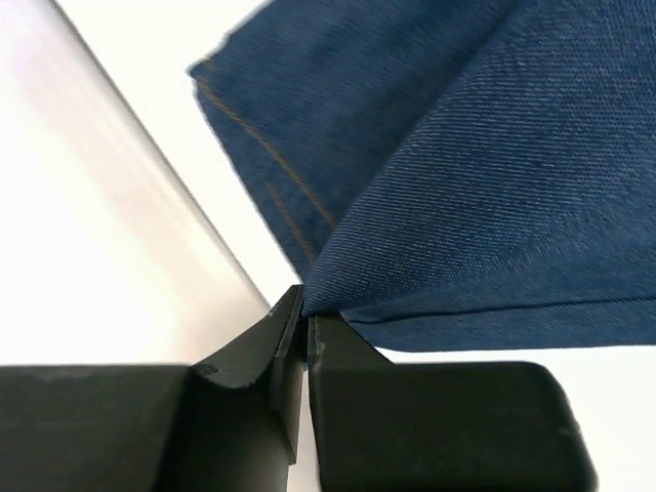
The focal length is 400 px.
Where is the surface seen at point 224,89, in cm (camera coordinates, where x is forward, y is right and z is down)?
(16.3, -3.9, -6.6)

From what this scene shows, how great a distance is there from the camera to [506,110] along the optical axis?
0.343ft

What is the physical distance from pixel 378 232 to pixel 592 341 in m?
0.100

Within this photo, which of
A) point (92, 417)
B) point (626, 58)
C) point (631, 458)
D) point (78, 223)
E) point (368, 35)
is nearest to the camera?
point (92, 417)

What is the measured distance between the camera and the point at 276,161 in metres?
0.167

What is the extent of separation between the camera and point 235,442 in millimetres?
48

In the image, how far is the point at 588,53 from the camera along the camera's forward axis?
0.098 meters

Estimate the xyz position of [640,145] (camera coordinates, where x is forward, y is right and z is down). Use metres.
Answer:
(0.102, 0.083, -0.028)

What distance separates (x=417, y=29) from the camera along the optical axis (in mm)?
127

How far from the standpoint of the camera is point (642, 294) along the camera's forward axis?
13.5 centimetres

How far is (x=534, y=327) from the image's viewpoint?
15.3 centimetres

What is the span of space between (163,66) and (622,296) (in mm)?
209

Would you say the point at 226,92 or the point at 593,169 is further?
the point at 226,92

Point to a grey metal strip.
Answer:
[155, 215]

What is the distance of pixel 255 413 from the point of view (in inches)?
1.92

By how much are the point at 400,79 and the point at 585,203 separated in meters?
0.070

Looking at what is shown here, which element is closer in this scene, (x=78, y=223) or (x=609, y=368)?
(x=609, y=368)

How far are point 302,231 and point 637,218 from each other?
115 mm
